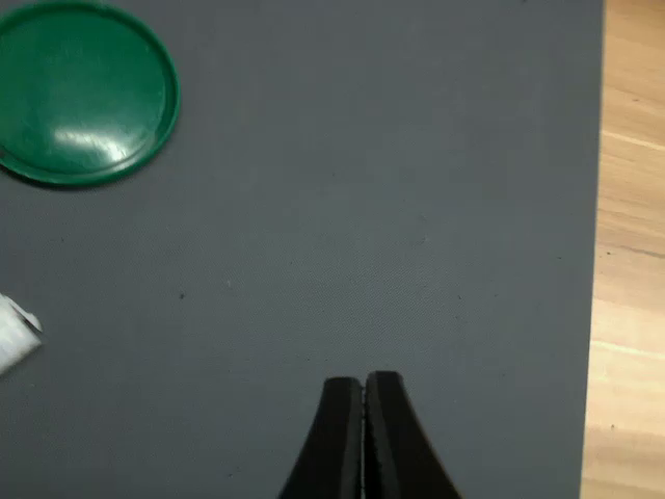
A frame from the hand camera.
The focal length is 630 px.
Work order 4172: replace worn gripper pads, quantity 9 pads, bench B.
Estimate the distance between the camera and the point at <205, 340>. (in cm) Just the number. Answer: 25.5
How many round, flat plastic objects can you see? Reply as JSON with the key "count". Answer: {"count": 1}
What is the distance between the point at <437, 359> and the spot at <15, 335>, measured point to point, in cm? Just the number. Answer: 16.9
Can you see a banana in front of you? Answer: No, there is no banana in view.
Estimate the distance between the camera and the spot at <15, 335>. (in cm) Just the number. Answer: 23.8
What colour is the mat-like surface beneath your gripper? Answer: The surface beneath my gripper is dark grey.
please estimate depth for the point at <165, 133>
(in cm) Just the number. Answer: 26.9
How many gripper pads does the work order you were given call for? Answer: 9 pads
